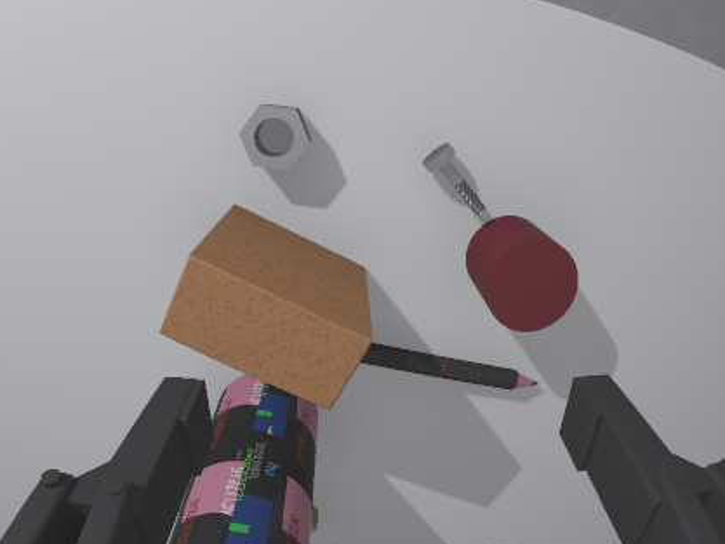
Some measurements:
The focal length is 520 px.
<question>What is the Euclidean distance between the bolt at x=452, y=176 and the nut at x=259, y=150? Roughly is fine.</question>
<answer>About 0.08 metres</answer>
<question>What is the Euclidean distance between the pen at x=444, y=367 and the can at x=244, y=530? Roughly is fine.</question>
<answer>About 0.13 metres</answer>
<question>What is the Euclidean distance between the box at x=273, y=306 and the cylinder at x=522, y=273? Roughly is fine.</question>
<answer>About 0.10 metres</answer>
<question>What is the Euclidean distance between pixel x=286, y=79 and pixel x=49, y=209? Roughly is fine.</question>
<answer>About 0.13 metres</answer>
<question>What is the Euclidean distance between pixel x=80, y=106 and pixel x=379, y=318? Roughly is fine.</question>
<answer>About 0.18 metres</answer>
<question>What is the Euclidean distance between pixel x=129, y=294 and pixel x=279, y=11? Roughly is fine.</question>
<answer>About 0.15 metres</answer>
